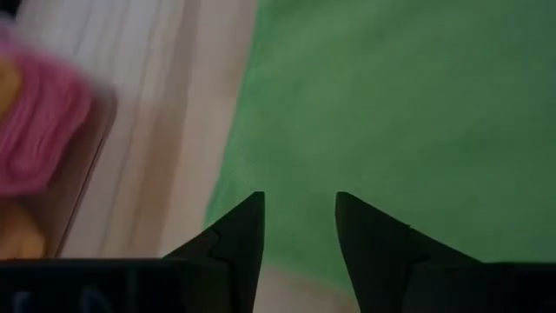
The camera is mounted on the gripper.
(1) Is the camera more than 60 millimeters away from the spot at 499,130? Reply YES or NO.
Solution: YES
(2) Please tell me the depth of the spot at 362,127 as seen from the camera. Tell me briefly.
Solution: 141 millimeters.
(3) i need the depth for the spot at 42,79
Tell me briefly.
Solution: Roughly 173 millimeters.
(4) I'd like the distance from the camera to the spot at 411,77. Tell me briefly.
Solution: I'd say 138 millimeters.
